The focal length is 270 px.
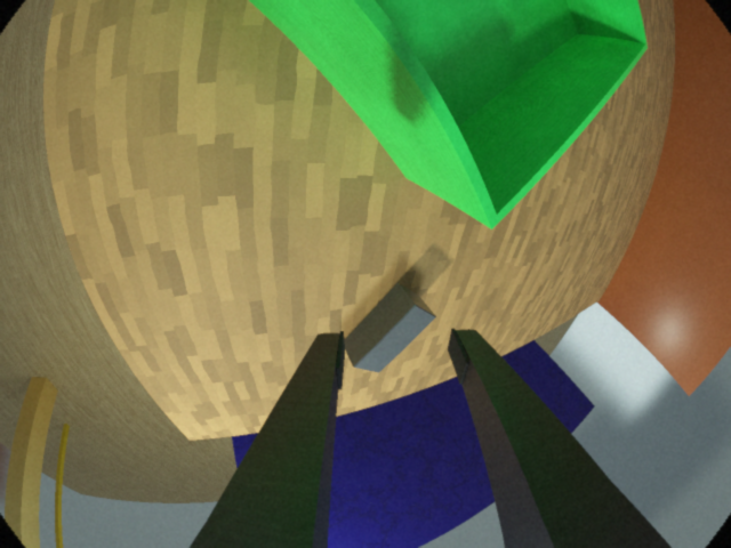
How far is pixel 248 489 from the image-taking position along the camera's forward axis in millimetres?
34

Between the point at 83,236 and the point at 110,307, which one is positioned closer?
the point at 83,236

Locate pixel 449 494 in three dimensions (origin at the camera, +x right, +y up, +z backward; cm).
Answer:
(20.2, -53.3, -48.1)

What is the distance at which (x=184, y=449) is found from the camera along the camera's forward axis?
5.131 feet

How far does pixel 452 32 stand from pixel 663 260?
89.3cm

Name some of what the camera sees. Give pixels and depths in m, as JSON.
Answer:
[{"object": "block", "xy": [387, 329], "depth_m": 0.215}]

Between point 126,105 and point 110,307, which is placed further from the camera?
point 110,307

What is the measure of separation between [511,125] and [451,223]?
0.322ft

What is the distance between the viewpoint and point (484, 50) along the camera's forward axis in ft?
0.437

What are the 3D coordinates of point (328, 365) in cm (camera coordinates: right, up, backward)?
(-1.0, -2.4, -6.8)

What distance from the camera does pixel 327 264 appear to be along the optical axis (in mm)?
192

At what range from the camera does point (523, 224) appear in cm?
25.9

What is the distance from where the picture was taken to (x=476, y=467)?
54.2cm

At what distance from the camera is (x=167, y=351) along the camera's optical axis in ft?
0.576

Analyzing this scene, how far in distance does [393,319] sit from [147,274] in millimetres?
186

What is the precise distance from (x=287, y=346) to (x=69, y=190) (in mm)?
208

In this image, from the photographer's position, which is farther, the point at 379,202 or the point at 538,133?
the point at 379,202

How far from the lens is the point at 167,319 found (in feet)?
0.531
